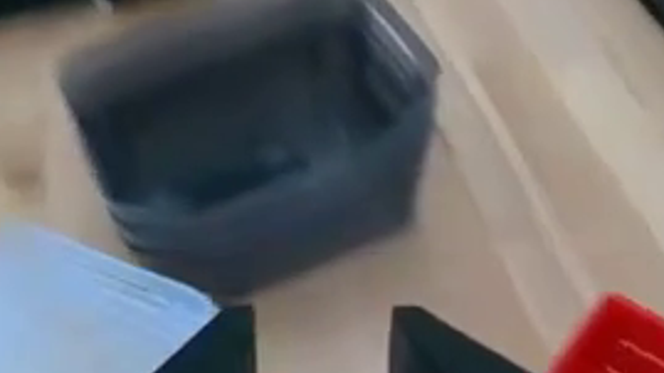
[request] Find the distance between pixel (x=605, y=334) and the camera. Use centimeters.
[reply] The depth is 42.5 centimeters.
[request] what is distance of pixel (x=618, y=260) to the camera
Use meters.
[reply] Somewhere near 0.510 meters.
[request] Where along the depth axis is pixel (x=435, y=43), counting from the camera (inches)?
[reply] Close to 25.6 inches.
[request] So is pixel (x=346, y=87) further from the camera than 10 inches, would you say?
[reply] Yes.
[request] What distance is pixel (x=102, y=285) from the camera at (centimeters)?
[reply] It's 39.2 centimeters away.
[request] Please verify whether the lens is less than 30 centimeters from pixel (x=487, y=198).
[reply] No.
